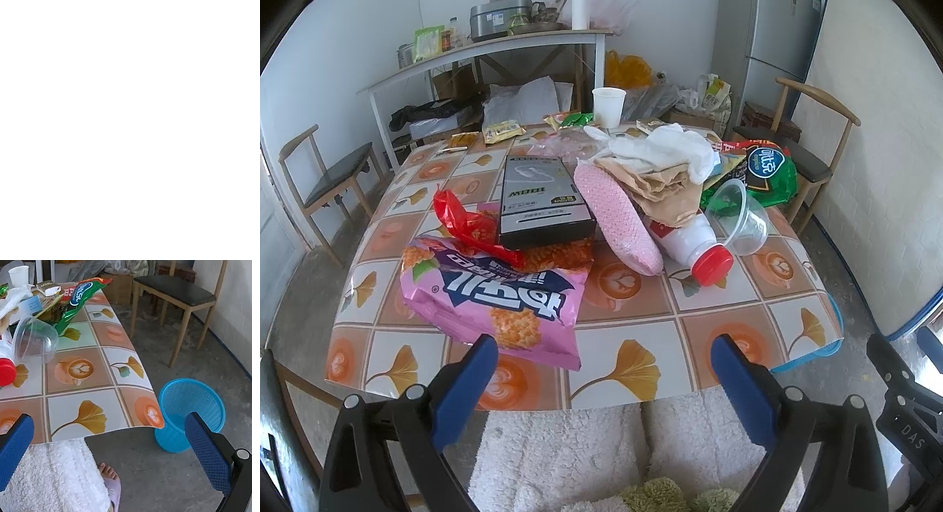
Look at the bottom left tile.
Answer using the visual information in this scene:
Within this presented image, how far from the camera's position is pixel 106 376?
10.59 inches

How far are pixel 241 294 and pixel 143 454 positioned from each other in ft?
3.88

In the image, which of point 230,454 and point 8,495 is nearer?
point 230,454

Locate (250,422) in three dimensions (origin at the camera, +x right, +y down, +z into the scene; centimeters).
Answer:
(67.0, 21.2, 81.8)

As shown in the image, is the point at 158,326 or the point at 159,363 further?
the point at 158,326

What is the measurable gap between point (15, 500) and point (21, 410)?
116 millimetres

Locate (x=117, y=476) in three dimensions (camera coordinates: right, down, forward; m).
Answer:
(-0.023, 0.312, 0.587)

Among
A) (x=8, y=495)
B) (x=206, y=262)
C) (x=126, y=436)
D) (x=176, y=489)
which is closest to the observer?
(x=8, y=495)

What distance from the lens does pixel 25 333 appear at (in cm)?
21.7

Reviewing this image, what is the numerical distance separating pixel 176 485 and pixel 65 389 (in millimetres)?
582

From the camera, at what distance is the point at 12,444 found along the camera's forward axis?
0.259 feet

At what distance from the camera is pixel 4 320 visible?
0.23 metres

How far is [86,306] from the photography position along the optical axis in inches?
17.11

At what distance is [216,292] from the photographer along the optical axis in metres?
0.87

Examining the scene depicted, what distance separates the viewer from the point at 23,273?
1.416 feet

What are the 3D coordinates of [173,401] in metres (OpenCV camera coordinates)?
(0.190, 0.065, 0.721)

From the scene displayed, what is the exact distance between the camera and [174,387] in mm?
666

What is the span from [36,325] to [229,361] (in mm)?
1259

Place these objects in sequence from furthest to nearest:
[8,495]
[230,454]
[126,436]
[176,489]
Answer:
[126,436] → [176,489] → [8,495] → [230,454]

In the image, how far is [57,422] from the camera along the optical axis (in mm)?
205

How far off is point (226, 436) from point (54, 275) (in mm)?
1645

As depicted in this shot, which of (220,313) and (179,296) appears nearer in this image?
(179,296)

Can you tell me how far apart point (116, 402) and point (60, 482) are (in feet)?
0.42
